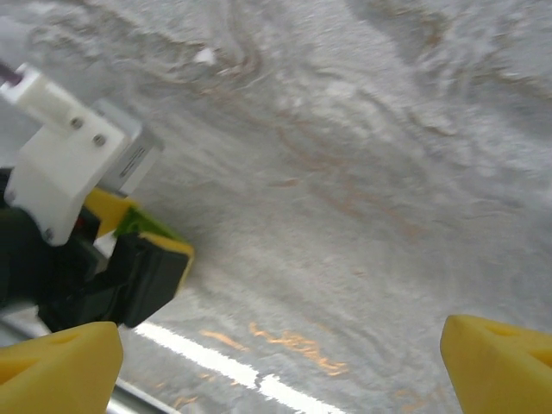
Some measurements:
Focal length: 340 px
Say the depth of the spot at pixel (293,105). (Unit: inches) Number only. 11.2
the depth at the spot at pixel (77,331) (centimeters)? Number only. 8.3
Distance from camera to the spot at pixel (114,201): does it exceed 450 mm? No
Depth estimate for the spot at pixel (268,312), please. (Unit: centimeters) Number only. 25.6
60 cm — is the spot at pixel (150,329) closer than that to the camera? Yes
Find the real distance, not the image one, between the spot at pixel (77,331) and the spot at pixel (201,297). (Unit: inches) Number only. 7.6
